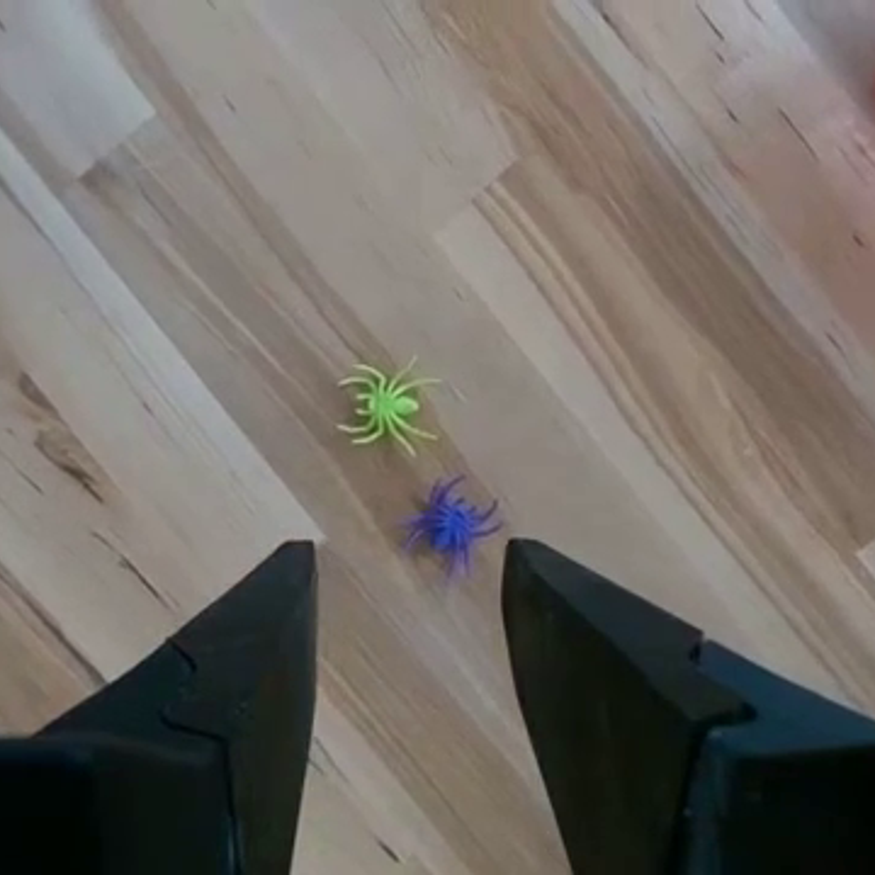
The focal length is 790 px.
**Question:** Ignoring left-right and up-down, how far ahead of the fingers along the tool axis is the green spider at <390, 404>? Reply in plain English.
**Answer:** Looking down the gripper's axis, the fingertips are behind the green spider at <390, 404> by 6.0in.

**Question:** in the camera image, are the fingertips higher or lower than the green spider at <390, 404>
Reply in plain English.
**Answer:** The fingertips are lower in the camera image.

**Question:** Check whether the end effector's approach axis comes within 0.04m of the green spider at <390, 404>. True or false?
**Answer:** true

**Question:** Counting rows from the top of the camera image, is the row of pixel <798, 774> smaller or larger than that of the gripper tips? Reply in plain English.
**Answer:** The row number is larger for pixel <798, 774>.

